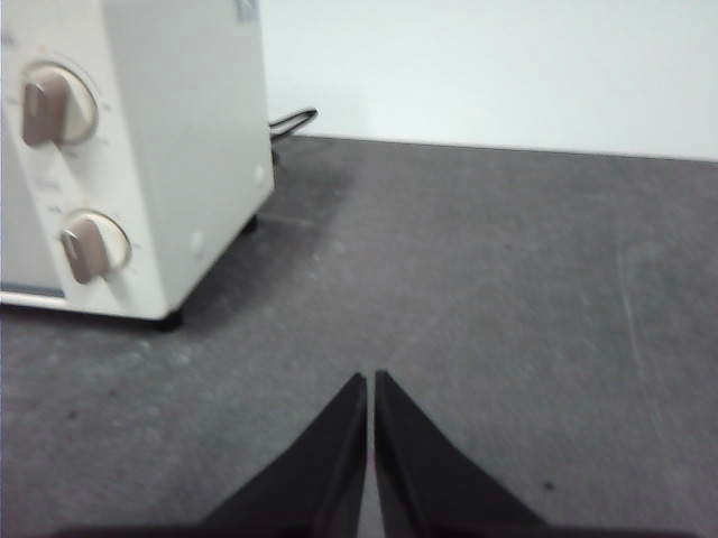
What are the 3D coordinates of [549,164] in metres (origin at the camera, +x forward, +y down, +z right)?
(0.577, -0.118, 0.206)

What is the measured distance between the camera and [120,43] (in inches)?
9.65

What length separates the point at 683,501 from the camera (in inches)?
10.00

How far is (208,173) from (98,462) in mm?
181

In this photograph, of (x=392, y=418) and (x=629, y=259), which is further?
(x=629, y=259)

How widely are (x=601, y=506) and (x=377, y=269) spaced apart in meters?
0.214

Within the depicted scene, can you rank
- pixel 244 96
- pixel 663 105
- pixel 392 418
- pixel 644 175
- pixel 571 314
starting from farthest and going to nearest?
pixel 663 105 > pixel 644 175 > pixel 244 96 > pixel 571 314 > pixel 392 418

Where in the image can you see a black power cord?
(294, 117)

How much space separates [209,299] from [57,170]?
0.447 ft

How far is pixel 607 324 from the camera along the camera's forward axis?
338 mm

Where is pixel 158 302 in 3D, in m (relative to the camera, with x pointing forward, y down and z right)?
(0.293, 0.020, -0.121)

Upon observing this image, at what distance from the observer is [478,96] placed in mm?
650

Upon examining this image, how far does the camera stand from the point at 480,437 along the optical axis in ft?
0.934

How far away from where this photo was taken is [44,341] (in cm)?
34.3

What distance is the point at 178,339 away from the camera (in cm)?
34.5

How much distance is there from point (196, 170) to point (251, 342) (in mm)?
118

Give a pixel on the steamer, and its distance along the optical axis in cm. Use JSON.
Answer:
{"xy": [178, 133], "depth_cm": 29.9}

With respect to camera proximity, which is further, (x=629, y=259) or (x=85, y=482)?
(x=629, y=259)

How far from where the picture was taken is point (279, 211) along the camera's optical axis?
0.469 meters
